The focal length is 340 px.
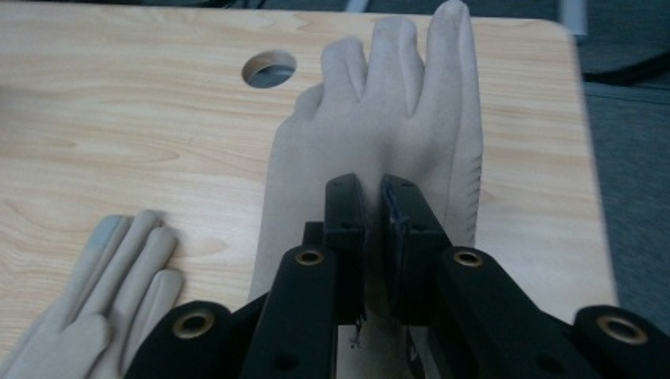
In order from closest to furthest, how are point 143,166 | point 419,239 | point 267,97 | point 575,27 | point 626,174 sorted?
point 419,239, point 143,166, point 267,97, point 626,174, point 575,27

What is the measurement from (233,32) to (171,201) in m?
0.194

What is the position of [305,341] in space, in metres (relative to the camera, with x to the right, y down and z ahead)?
(-0.004, 0.021, 0.048)

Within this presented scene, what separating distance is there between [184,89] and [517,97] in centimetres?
28.0

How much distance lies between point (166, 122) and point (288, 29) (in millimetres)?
147

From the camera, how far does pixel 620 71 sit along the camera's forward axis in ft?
3.256

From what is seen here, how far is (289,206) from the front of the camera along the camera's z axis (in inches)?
4.18

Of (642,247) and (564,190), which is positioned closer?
(564,190)

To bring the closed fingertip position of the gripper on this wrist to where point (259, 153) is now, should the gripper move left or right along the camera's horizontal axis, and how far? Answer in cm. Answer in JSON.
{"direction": "left", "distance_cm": 6.5}

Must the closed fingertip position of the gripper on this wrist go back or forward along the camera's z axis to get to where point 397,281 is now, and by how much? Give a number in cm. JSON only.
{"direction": "back", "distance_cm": 3.9}

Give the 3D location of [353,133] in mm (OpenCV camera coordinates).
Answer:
(6, -18, 109)

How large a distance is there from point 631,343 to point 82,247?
28.7cm

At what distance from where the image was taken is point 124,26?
37.1 cm

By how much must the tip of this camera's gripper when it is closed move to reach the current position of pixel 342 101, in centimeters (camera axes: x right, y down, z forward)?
(-0.6, -3.7, 0.6)

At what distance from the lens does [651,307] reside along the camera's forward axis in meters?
0.729

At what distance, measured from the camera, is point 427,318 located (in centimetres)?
7.4

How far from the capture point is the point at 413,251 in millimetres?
70

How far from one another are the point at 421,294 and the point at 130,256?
20.1 cm

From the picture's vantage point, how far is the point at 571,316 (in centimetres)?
18.1

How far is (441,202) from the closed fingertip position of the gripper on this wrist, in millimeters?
26

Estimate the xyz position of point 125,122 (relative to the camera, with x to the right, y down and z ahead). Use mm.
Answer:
(-179, -57, 294)

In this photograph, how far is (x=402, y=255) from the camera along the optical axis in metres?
0.071

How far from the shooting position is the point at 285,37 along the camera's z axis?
33.0 cm

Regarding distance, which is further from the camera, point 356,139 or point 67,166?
point 67,166

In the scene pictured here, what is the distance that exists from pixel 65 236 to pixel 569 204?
0.340m

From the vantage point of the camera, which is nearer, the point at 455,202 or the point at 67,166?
the point at 455,202

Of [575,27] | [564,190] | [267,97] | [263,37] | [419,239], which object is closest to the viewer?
[419,239]
